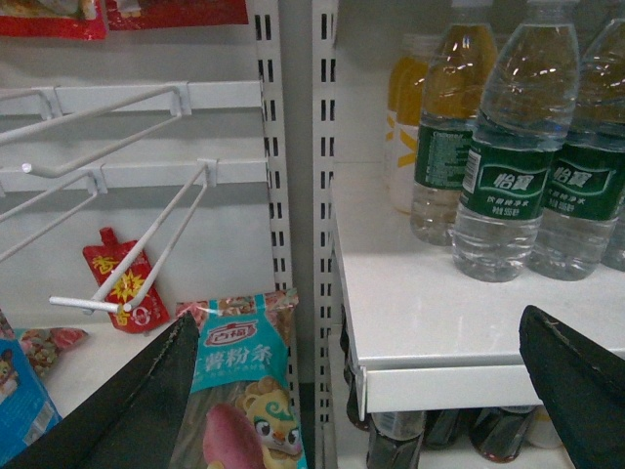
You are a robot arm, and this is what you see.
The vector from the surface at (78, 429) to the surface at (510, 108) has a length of 297 millimetres.
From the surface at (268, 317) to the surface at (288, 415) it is 169 millimetres.
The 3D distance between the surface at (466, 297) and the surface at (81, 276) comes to 573 millimetres.
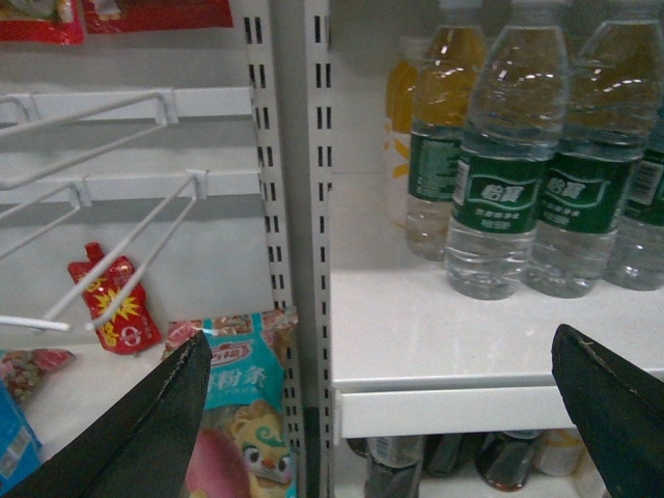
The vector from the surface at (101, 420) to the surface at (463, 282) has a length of 306 millimetres.
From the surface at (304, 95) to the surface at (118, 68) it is 214 millimetres.
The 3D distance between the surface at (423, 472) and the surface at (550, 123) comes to 436 millimetres.
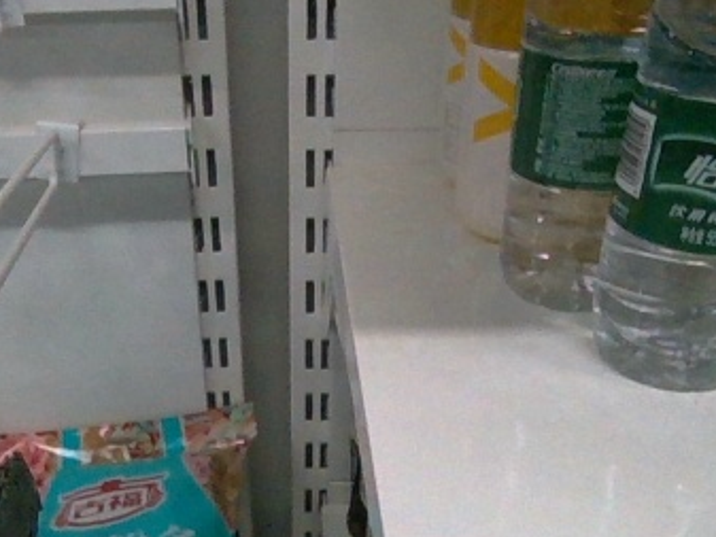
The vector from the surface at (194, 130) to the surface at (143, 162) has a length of 47 millimetres.
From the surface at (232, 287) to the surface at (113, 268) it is 85 millimetres.
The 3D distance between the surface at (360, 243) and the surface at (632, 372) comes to 166 millimetres.
